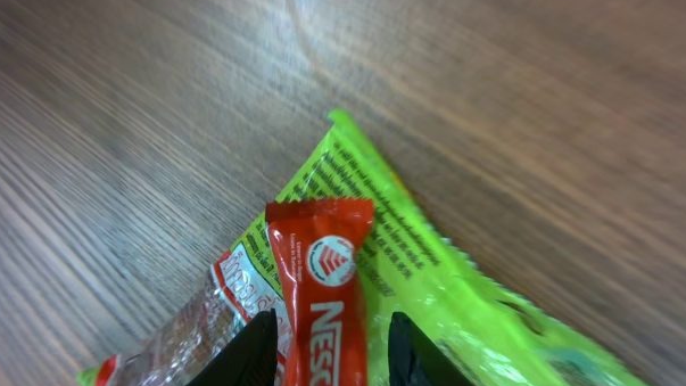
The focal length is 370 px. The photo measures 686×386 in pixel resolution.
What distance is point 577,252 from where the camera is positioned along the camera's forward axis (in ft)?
0.400

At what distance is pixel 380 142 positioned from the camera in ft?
0.453

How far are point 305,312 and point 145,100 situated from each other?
0.405 feet

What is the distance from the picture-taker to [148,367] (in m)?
0.130

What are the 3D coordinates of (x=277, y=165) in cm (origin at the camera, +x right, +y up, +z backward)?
(-2.7, 1.1, -14.8)

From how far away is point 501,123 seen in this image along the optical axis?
12.9 centimetres

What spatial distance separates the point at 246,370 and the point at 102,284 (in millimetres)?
139

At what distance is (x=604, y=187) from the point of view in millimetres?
121

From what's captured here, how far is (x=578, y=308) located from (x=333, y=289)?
0.265ft

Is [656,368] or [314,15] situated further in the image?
[314,15]

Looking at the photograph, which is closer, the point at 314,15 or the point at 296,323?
the point at 296,323

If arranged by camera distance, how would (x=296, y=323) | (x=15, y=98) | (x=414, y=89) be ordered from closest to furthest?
(x=296, y=323) → (x=414, y=89) → (x=15, y=98)

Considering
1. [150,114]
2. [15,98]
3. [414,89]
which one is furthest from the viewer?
[15,98]

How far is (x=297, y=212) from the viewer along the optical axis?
0.115m

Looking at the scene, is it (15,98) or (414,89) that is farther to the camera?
(15,98)

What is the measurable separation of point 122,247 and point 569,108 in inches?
7.41

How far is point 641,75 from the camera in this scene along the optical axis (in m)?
0.119

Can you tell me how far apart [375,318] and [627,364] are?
0.080 m

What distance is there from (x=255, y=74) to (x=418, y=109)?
6.8 centimetres

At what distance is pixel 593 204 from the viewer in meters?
0.121

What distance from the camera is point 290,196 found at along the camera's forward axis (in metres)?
0.127

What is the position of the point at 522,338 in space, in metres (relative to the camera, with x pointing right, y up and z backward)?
(0.056, -0.045, -0.115)

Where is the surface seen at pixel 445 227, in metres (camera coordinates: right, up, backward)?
(0.036, -0.012, -0.132)
